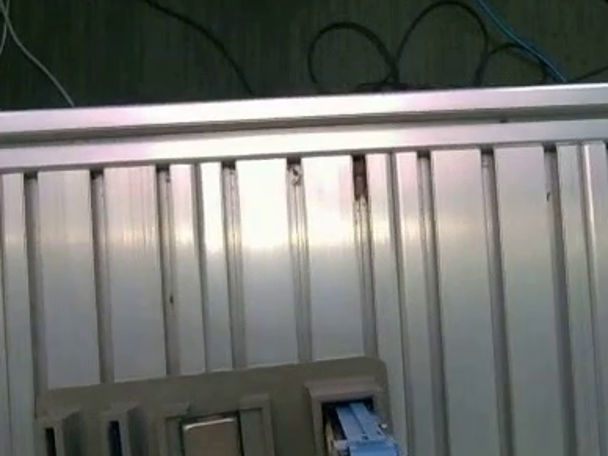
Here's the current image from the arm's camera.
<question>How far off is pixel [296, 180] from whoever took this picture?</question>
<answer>Pixel [296, 180] sits 39.3 centimeters from the camera.</answer>
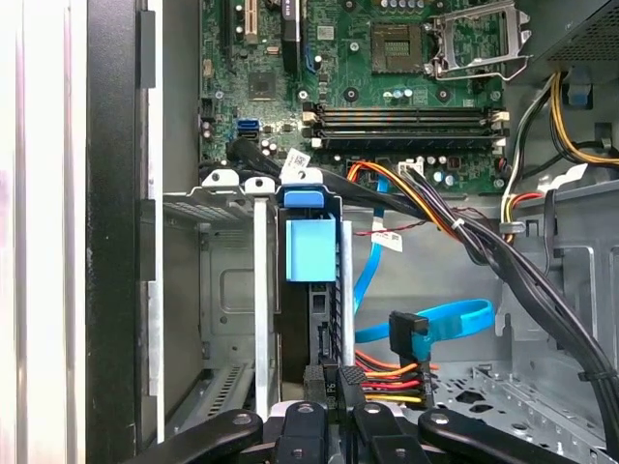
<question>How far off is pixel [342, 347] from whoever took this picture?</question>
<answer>Pixel [342, 347] sits 17.1 centimeters from the camera.</answer>
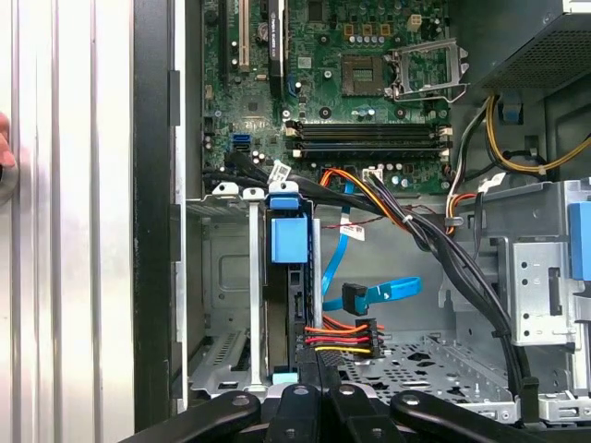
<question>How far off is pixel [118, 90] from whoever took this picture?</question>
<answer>Pixel [118, 90] sits 37.6 centimeters from the camera.</answer>
